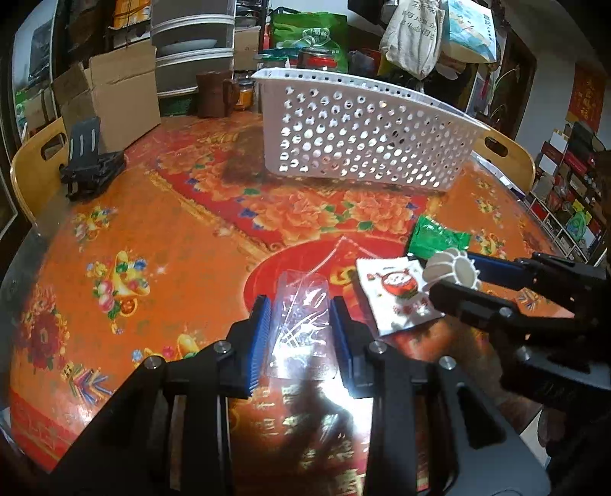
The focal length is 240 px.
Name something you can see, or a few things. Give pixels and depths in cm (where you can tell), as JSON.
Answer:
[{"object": "black folding stand", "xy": [90, 160]}, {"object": "white perforated plastic basket", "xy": [363, 134], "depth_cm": 22.0}]

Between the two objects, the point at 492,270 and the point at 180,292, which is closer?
the point at 492,270

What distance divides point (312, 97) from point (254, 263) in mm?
158

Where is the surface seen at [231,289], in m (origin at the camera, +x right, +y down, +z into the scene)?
(-0.049, 0.035, 0.165)

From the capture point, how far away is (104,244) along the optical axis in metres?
0.177

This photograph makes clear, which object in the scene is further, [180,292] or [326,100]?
[326,100]

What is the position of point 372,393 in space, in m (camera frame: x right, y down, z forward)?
(0.025, 0.052, 0.064)

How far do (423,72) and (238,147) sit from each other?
82.4cm

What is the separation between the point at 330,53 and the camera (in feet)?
1.694

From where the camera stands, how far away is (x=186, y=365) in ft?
0.227

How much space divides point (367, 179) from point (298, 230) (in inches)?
4.67

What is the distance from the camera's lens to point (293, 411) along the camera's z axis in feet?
0.359

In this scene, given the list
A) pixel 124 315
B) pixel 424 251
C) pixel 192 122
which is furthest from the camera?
pixel 192 122

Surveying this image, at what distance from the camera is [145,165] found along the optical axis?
0.947 feet

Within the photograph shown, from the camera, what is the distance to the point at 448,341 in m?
0.142

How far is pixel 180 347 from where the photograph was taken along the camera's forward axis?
0.128 m

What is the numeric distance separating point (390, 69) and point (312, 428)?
1298 mm

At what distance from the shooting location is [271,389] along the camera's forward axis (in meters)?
0.118
